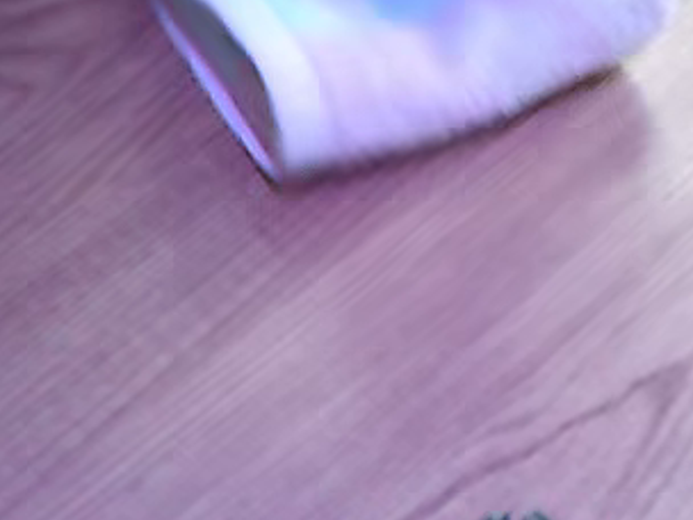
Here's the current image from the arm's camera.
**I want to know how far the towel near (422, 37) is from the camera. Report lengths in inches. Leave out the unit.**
11.4

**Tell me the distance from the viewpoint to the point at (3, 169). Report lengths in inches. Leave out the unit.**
10.5

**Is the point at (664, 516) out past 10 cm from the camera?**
Yes

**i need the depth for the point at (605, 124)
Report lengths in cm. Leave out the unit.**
29.4

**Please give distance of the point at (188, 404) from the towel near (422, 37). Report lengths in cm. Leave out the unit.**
12.4

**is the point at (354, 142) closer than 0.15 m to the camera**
No

